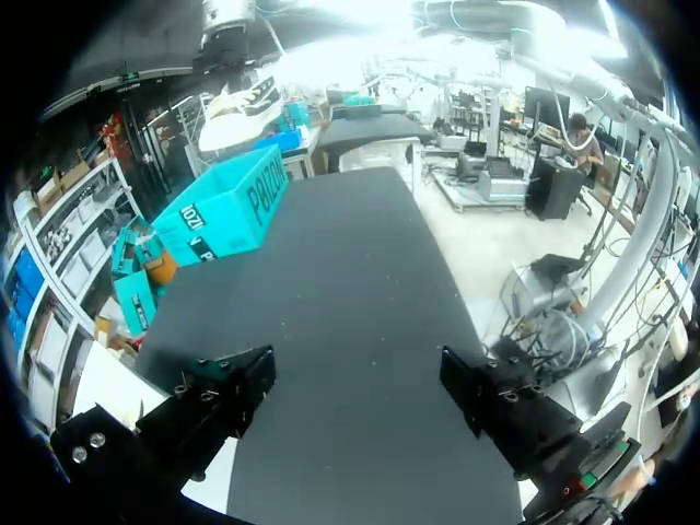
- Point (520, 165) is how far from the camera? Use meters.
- approximately 1.682 m
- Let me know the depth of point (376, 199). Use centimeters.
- approximately 59.5 cm
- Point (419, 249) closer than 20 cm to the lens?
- no
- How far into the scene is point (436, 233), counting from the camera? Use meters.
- approximately 1.609 m
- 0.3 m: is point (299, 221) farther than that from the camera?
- yes
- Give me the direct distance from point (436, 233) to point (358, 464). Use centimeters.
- approximately 160.5 cm
